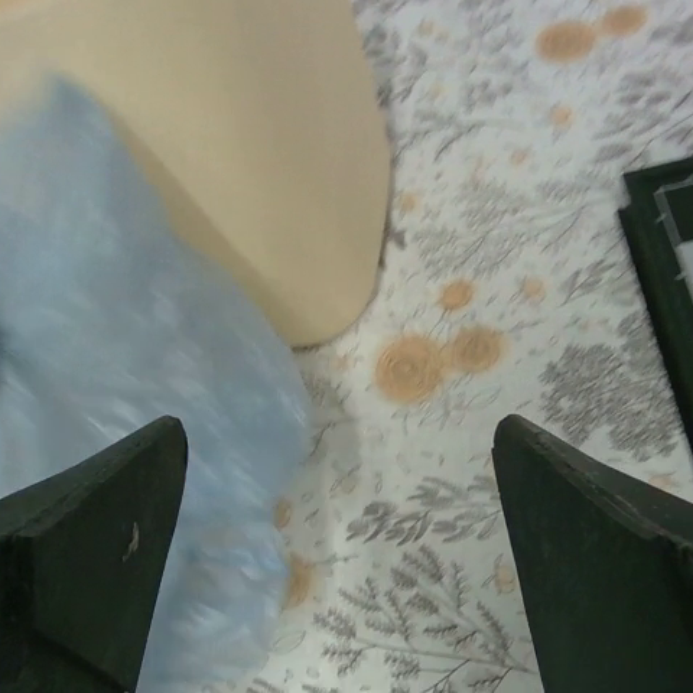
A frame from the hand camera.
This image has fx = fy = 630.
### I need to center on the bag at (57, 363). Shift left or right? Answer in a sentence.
Relative to the gripper, the bag at (57, 363) is on the left.

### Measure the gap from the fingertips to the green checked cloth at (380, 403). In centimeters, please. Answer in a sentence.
I can't tell, because I don't see any green checked cloth.

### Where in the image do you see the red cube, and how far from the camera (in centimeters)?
I can't see the red cube here.

